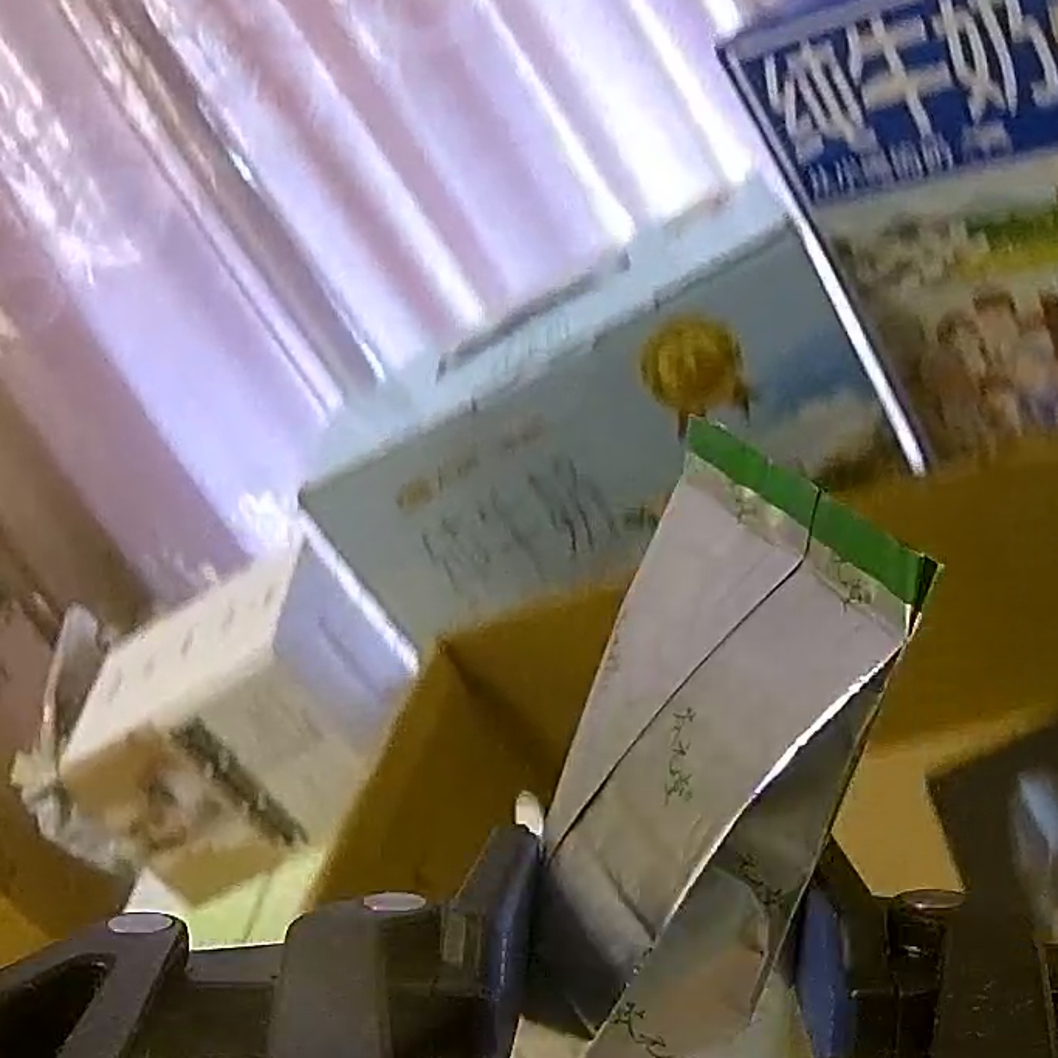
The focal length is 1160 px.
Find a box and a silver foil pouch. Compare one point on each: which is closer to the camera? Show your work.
Box: pixel (510, 470), depth ≈ 54.4 cm
Silver foil pouch: pixel (769, 615), depth ≈ 11.4 cm
Compare the depths: 11.4 < 54.4
Closer: silver foil pouch
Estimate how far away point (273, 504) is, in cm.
168.3
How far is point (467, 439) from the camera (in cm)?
53.4
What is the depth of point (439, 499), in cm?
54.9
